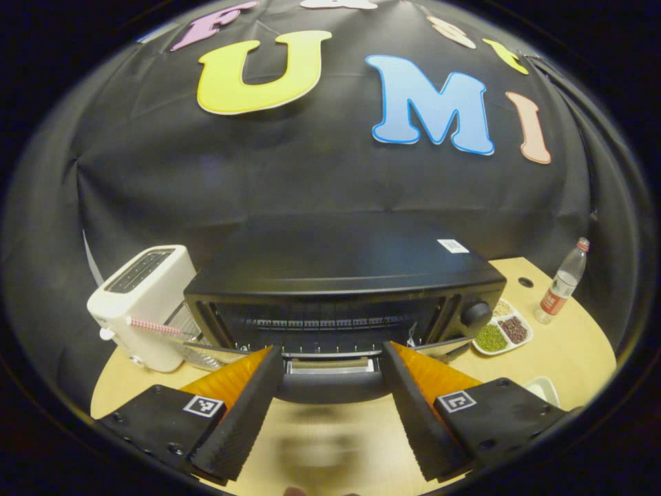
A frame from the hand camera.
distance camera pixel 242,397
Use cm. Somewhere near 7.4 centimetres.
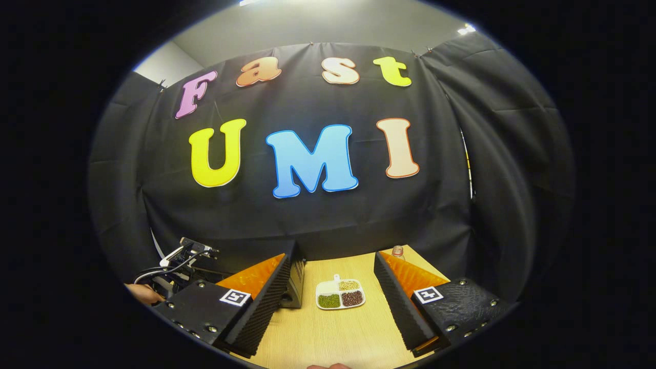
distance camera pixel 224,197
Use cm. Somewhere near 56.9 centimetres.
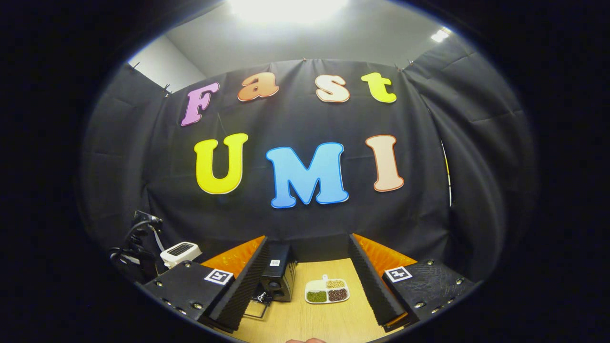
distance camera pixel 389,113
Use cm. Somewhere near 58.7 centimetres.
